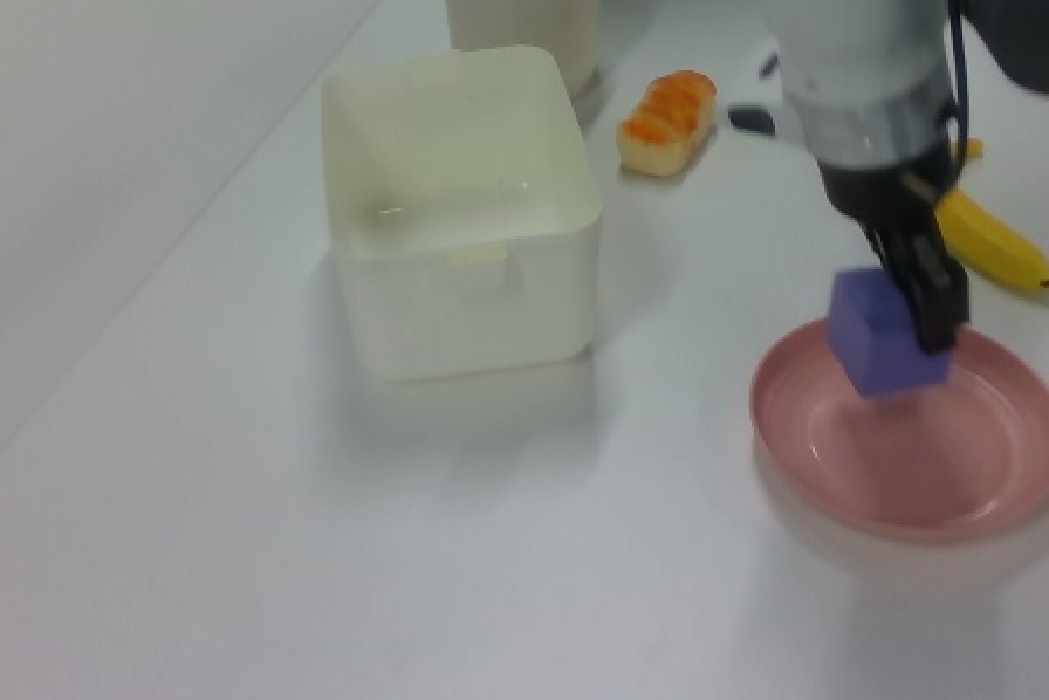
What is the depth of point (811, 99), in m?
0.77
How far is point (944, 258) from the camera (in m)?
0.85
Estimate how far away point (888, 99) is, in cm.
74.8
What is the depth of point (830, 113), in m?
0.76
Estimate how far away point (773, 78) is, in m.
0.81
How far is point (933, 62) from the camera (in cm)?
75.1
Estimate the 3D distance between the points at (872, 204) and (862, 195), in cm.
0.8
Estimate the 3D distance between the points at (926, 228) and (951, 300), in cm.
4.6
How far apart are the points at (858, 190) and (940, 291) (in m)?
0.07
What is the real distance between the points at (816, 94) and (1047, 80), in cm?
12.7
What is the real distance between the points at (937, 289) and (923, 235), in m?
0.03
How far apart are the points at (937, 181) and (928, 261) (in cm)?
4.8
